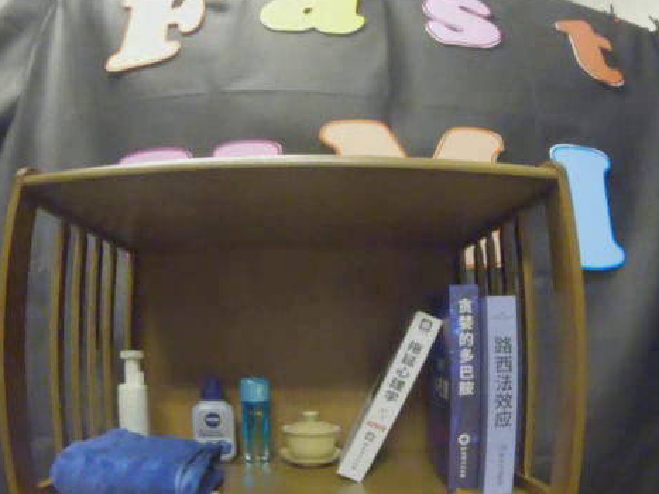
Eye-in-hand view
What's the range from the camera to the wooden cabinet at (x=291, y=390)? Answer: 0.678 meters
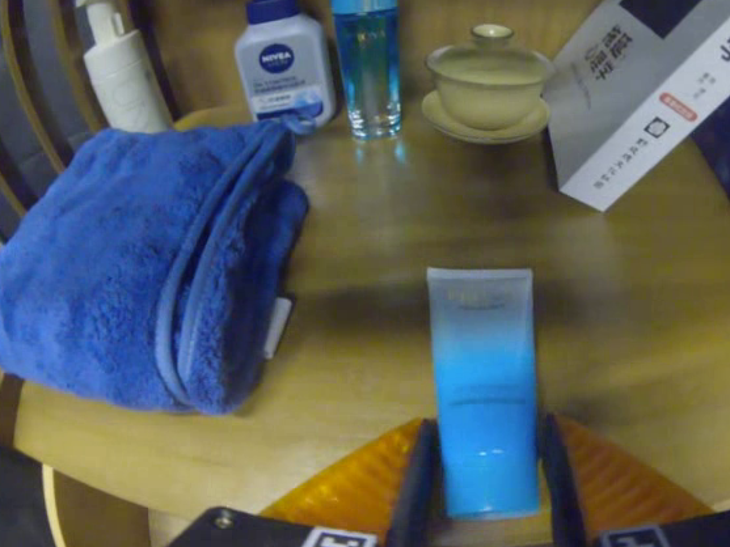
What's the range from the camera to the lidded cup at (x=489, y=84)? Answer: 0.212 meters
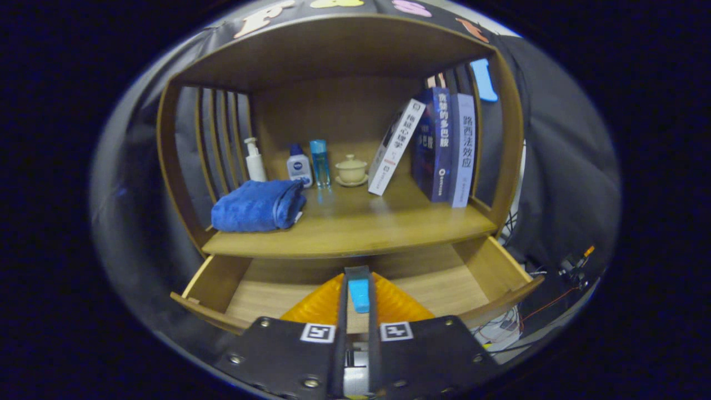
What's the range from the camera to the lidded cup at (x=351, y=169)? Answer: 0.426 meters
